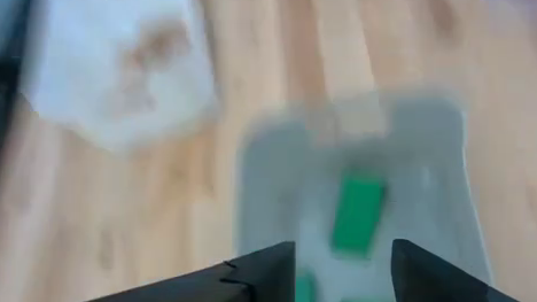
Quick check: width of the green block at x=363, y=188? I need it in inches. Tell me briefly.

Edge to edge, the green block at x=363, y=188 spans 1.2 inches.

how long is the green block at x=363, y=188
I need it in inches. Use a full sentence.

In the real world, the longest dimension of the green block at x=363, y=188 is about 2.2 inches.

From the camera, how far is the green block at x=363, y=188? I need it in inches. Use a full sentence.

The z-distance from the camera to the green block at x=363, y=188 is 10.6 inches.

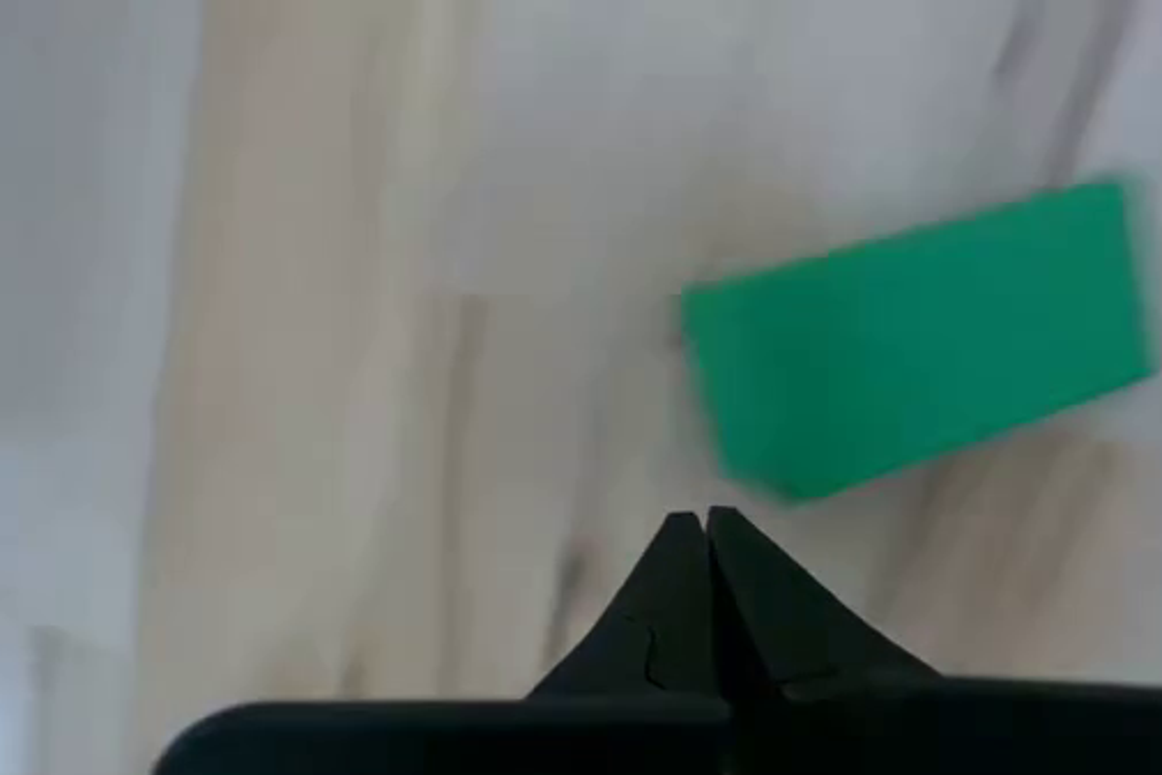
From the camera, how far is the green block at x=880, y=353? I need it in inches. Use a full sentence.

The z-distance from the camera to the green block at x=880, y=353 is 4.0 inches.

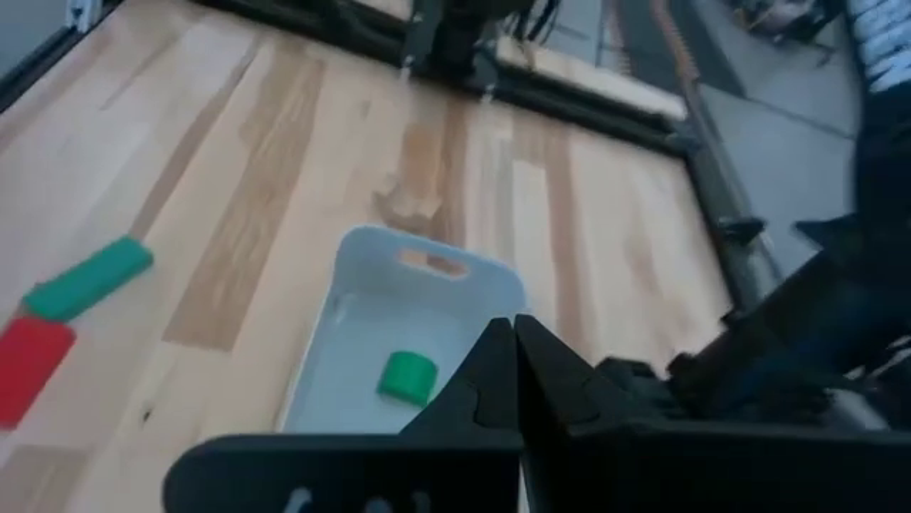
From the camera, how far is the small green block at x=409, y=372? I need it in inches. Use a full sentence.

The z-distance from the camera to the small green block at x=409, y=372 is 13.1 inches.

